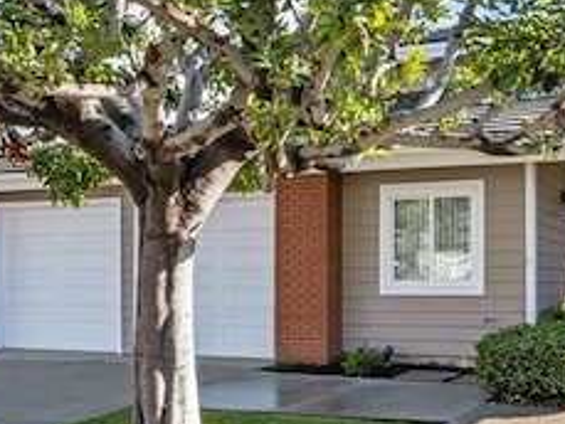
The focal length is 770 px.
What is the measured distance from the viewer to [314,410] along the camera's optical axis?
8.19 metres

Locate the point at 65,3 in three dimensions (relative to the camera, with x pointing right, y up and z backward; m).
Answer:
(-1.21, 1.23, -4.94)

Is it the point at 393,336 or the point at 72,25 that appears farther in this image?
the point at 393,336

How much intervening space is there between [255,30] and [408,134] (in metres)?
2.72

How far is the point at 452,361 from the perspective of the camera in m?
10.6

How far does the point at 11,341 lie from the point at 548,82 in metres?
12.3

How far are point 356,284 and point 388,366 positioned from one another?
1.32 meters

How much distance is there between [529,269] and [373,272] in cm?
236

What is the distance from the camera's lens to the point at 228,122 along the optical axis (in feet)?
17.4

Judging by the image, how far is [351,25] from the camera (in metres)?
3.04

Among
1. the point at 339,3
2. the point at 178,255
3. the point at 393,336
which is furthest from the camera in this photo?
the point at 393,336

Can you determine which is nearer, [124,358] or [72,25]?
[72,25]

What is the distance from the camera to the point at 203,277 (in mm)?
12794

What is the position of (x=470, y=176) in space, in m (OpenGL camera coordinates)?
(2.58, 0.49, -10.43)

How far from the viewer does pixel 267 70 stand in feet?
13.5

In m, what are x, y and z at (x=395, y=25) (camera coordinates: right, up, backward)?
(0.48, 0.78, -3.21)

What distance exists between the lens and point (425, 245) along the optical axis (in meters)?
10.9

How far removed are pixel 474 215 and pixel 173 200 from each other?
17.9 ft

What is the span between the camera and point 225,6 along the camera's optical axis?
3.67 m

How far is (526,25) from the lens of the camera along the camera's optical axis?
512cm

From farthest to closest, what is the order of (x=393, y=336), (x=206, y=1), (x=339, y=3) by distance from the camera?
(x=393, y=336)
(x=206, y=1)
(x=339, y=3)

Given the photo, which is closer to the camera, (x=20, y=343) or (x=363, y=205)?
(x=363, y=205)

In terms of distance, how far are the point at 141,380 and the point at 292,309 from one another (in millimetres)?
5486
